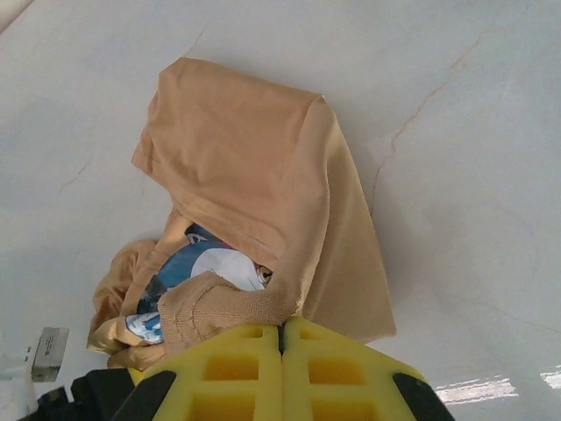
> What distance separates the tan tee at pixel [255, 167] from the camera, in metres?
Around 0.328 m.
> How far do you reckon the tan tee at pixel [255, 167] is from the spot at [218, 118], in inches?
Best guess: 2.6 in.
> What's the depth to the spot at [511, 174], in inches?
Its depth is about 9.9 in.
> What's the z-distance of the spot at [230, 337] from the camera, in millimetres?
Somewhere near 78 mm.
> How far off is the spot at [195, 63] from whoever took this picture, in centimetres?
Estimated at 35.7 cm.
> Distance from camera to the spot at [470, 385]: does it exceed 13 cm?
yes
